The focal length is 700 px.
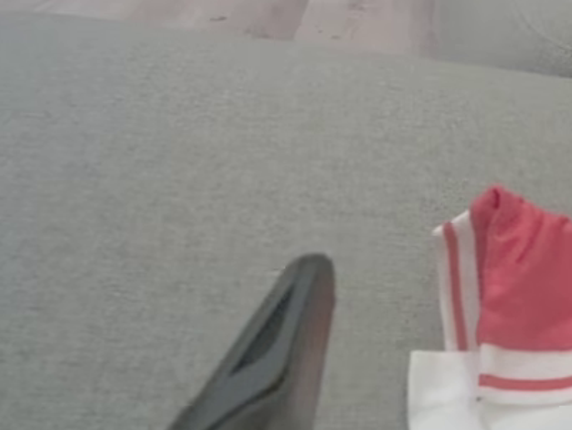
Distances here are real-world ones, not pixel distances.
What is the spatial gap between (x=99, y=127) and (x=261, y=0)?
1256 mm

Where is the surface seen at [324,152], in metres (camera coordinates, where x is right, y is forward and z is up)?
(0.018, 0.327, 0.029)

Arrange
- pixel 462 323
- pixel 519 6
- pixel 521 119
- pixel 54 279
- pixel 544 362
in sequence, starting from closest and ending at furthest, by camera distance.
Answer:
pixel 544 362 → pixel 462 323 → pixel 54 279 → pixel 521 119 → pixel 519 6

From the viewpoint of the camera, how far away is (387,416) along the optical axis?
0.695 feet

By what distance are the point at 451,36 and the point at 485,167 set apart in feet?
2.132

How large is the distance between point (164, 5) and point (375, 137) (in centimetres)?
122.1

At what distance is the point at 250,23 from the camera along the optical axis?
1.419 metres

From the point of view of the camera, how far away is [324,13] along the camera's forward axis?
150.0cm

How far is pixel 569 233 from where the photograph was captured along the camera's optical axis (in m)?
0.221

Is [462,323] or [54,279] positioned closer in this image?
[462,323]

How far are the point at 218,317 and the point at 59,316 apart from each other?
49mm

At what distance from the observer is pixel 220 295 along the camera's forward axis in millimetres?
253

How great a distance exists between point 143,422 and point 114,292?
0.055 m

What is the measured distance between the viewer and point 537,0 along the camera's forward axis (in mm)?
661

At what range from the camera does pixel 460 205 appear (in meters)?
0.292

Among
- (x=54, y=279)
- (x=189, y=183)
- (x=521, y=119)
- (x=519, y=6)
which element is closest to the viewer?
(x=54, y=279)

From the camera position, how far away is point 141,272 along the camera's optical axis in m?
0.262

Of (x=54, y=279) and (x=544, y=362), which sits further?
(x=54, y=279)

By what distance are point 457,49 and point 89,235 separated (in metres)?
0.664

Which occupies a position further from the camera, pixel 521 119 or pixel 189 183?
pixel 521 119

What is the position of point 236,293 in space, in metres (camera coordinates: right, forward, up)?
(-0.016, 0.252, -0.027)

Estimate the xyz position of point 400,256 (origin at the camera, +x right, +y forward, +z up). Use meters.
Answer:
(0.044, 0.267, -0.016)

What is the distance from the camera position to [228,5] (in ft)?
4.921
